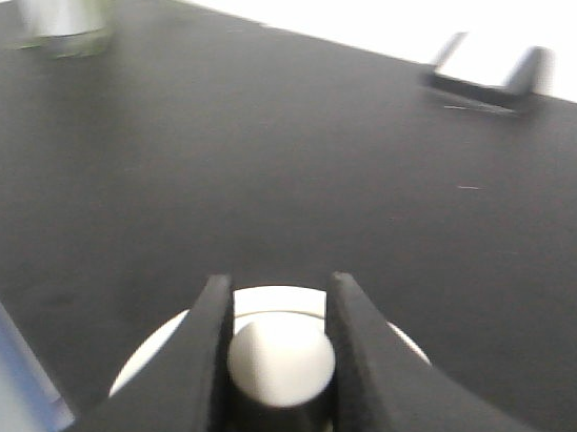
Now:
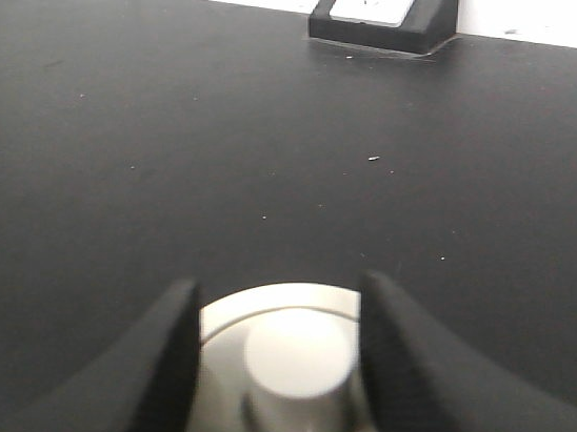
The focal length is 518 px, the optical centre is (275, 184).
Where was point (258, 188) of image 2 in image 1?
[393, 198]
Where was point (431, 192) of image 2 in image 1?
[506, 213]
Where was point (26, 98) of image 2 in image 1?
[227, 119]
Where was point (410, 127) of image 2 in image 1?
[496, 167]
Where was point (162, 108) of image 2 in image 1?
[321, 136]
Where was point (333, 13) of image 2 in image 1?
[442, 72]
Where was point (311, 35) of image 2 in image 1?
[425, 85]
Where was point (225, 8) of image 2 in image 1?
[354, 52]
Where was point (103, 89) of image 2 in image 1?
[277, 117]
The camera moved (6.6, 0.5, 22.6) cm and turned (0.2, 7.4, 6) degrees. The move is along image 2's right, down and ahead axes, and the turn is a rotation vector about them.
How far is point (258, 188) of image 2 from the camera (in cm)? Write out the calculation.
In image 1: (393, 198)
Lens distortion: small
Corrected for the turn = (393, 198) rotated by (-0.2, -7.4, -6) degrees = (325, 191)
Shift in x = 325 - 258 = 67 px
Pixels from centre = 325 - 275 = 50 px
Depth = (focal length · move right - pixels from centre · move ahead) / shift = (518 · 6.6 - 50 · 22.6) / 67 = (3418.8 - 1130) / 67 = 2288.8 / 67 = 34.2 cm
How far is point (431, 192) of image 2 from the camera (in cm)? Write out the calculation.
In image 1: (506, 213)
Lens distortion: small
Corrected for the turn = (506, 213) rotated by (-0.2, -7.4, -6) degrees = (432, 194)
Shift in y = 194 - 192 = 2 px, too small to triangulate
Estimated depth ≈ 33.2 cm
